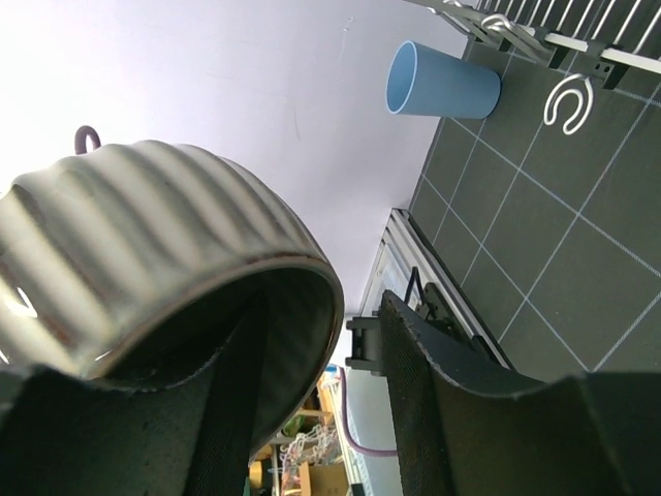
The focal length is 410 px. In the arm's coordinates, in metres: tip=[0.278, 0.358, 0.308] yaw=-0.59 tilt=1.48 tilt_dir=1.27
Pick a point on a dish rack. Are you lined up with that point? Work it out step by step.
Dish rack: at (616, 33)
Where the gripper would land, going straight down: (324, 296)
Offset right in the picture ≈ -0.029 m, ignoring height (the point only appears right of the landing spot because of the viewpoint)
Offset up in the picture ≈ 0.272 m
Picture right, in the arm's axes = (cos(yaw), sin(yaw)) = (cos(-0.59), sin(-0.59)) = (0.831, -0.556)
Picture up, in the arm's axes = (-sin(yaw), cos(yaw)) = (0.556, 0.831)
Move = offset right × picture right + offset up × picture up = -0.029 × (0.831, -0.556) + 0.272 × (0.556, 0.831) = (0.127, 0.242) m
Target = tip + move = (0.278, 0.358) + (0.127, 0.242) = (0.405, 0.600) m
Length of the move = √(0.127² + 0.242²) = 0.273 m
Lined up (within 0.02 m)? 0.273 ≥ 0.02, so no
